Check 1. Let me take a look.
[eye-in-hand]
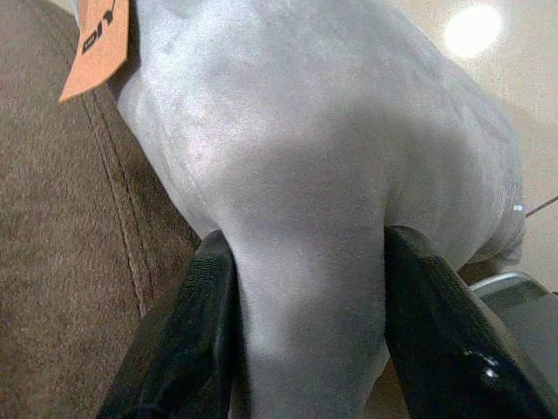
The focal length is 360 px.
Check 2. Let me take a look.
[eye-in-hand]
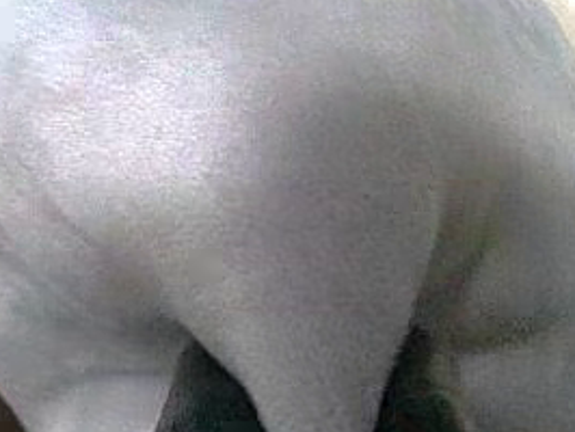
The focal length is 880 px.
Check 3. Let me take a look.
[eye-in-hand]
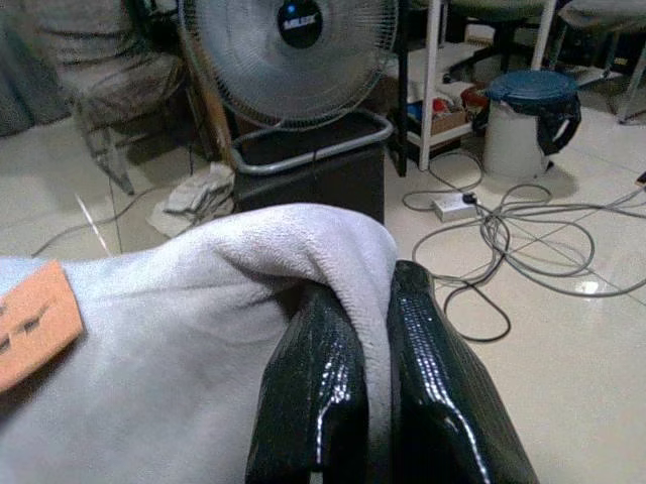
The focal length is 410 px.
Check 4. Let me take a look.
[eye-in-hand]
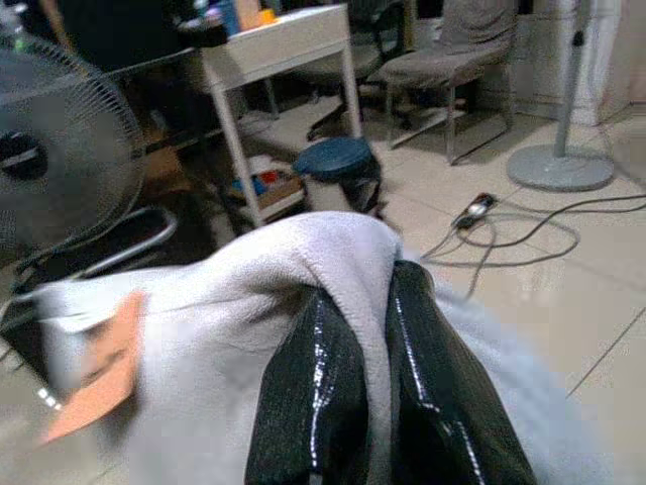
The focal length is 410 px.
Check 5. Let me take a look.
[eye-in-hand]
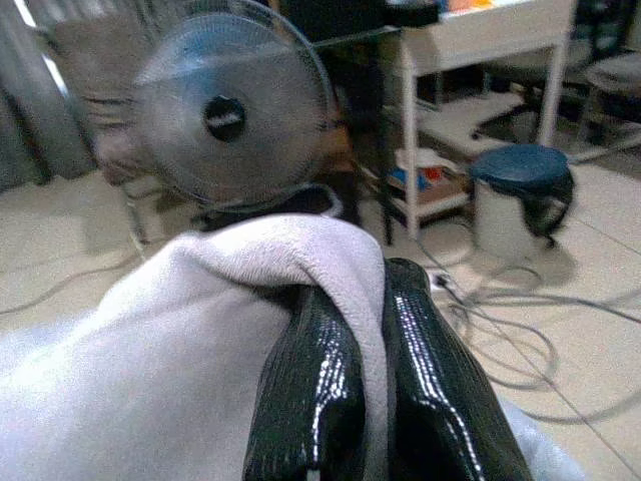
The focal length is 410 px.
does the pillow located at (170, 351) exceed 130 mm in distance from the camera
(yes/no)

no

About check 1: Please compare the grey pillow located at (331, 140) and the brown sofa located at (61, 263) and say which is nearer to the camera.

the grey pillow

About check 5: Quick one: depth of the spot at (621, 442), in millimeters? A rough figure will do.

777 mm

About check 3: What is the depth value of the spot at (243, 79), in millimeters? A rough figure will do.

850 mm

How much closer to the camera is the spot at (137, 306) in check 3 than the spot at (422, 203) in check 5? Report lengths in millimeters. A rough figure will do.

1209 mm

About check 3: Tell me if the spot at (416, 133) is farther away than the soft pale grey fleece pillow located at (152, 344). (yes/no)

yes

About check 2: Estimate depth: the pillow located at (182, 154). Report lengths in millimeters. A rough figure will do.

73 mm

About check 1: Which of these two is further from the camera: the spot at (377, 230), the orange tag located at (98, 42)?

the orange tag located at (98, 42)

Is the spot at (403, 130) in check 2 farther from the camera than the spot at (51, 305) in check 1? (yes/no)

no

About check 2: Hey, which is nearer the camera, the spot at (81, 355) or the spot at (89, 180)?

the spot at (89, 180)

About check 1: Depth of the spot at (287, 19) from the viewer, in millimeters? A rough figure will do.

89 mm

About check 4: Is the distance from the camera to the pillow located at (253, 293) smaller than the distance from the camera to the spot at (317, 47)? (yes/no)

yes

